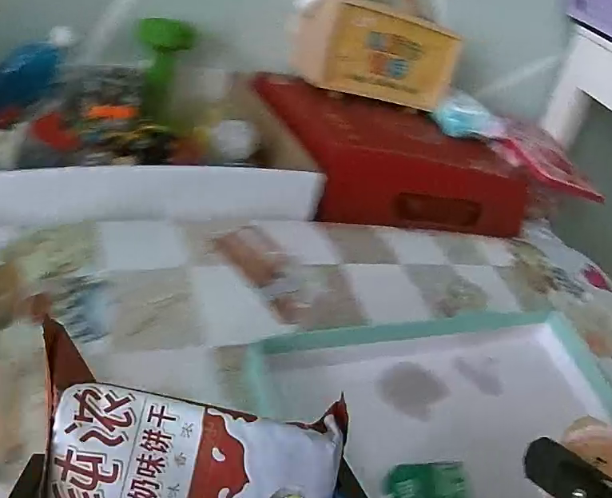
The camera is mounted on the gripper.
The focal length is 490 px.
1. Pixel [532, 69] vs pixel [71, 251], which is nearer the lens?
Pixel [71, 251].
2. Given 50 cm, is pixel [77, 245] nearer the camera than that?
Yes.
3. Which is at a greater distance from the camera, pixel [316, 146] or pixel [163, 310]?
Pixel [316, 146].
4. Is pixel [483, 59] nearer to the point the photo was taken from than pixel [496, 323]?
No.
